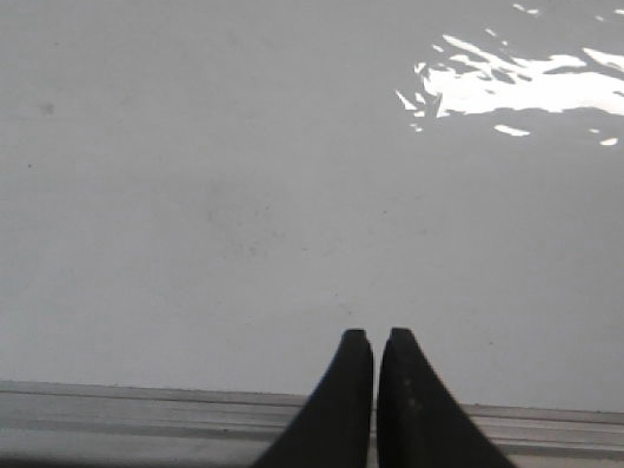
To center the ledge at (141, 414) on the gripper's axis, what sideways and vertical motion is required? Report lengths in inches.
2.4 inches left and 1.2 inches down
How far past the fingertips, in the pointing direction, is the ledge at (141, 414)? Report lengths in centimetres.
2.6 centimetres
